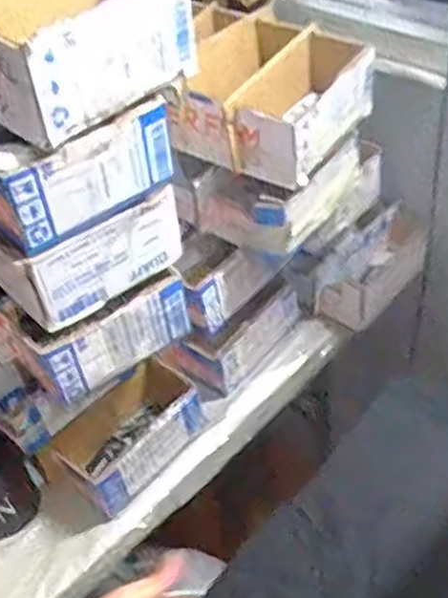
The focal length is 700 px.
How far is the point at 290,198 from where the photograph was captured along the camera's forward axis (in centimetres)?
72.9

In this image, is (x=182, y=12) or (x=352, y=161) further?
(x=352, y=161)

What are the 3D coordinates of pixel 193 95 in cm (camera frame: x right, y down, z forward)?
(-3.1, -21.4, 76.8)

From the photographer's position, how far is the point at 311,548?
54.8 cm

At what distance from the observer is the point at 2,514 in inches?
29.07

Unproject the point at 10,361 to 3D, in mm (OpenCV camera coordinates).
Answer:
(-211, 63, 704)

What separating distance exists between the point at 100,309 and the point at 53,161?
0.160 metres

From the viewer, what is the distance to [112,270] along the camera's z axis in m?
0.638

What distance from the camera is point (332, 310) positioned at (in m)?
0.882

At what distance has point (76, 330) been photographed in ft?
2.059

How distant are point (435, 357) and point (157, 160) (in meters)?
0.566

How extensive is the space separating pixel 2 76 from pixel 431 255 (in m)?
0.612

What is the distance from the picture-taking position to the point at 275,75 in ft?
2.541

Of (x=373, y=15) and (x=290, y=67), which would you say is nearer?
(x=290, y=67)

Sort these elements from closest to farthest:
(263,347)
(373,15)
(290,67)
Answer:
(290,67) < (263,347) < (373,15)

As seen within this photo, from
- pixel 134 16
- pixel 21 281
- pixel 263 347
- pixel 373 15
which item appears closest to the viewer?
pixel 134 16

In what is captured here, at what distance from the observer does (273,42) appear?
83.3cm

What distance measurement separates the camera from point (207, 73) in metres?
0.774

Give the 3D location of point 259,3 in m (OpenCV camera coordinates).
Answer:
(0.043, -0.348, 0.868)

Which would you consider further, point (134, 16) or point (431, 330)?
point (431, 330)

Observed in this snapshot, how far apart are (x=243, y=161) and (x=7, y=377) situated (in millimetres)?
330

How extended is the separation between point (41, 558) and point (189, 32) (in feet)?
1.778

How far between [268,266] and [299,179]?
0.108 metres
